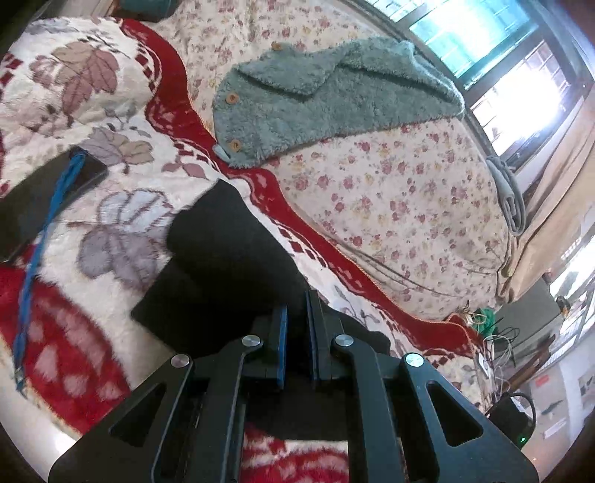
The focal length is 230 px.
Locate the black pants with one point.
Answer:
(231,268)

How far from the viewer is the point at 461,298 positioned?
620 millimetres

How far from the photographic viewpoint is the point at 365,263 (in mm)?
549

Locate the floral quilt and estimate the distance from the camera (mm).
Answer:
[409,208], 557 mm

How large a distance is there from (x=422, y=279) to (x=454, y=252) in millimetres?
186

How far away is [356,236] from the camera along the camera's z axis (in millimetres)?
525

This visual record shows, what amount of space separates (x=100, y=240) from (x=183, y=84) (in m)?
0.432

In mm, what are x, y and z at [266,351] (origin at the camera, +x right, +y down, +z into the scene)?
(-10, 39, 76)

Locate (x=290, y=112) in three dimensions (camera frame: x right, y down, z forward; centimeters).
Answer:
(-0.9, -28.0, 43.6)

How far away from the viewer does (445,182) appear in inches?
21.07

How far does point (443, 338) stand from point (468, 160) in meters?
0.552

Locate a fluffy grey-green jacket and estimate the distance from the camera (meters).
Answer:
(327, 100), 0.456 meters

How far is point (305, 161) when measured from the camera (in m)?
0.478

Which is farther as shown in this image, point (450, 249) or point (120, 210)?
point (450, 249)

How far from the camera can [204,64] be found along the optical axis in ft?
1.319

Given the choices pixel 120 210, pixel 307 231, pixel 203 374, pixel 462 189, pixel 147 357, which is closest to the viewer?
pixel 203 374

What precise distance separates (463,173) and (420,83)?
293mm

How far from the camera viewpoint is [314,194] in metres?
0.496

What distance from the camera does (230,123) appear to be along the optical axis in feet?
1.423

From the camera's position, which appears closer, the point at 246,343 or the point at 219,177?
the point at 246,343
